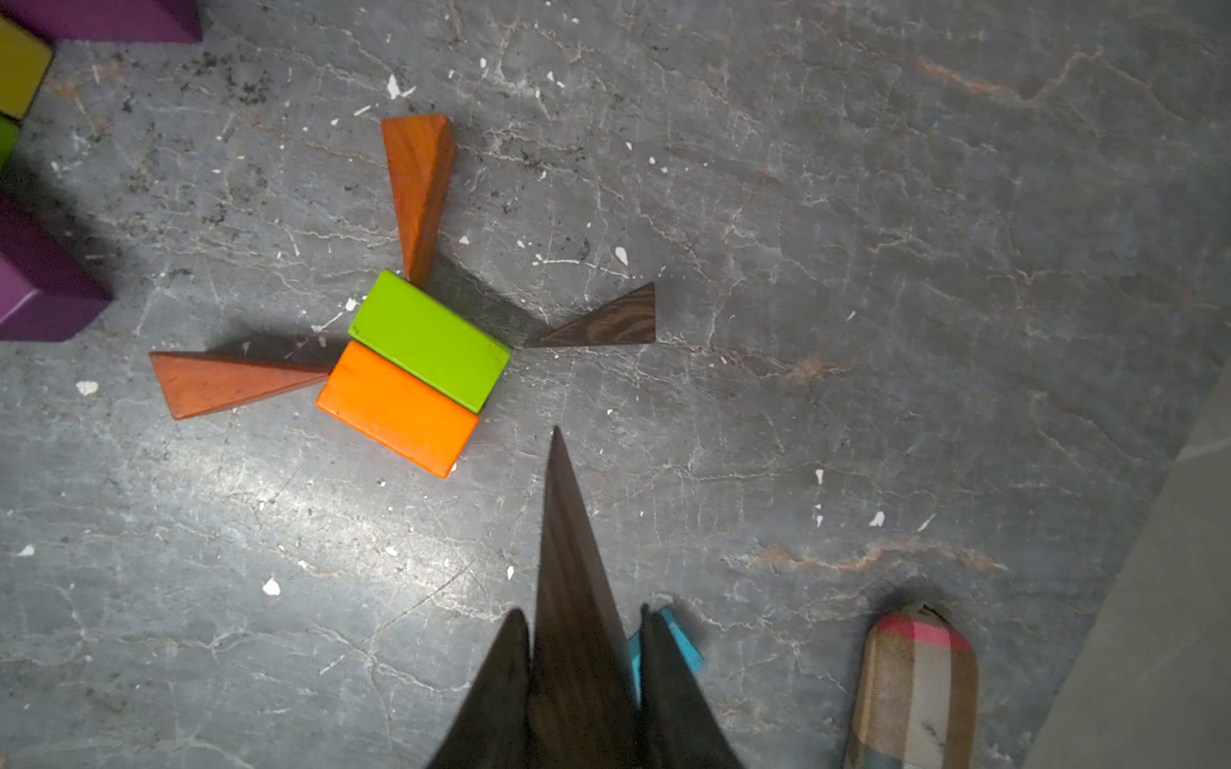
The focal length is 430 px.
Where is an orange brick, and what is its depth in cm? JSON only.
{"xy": [396, 406], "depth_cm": 17.8}
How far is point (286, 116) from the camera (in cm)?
18.9
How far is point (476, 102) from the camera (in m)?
0.20
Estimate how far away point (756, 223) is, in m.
0.23
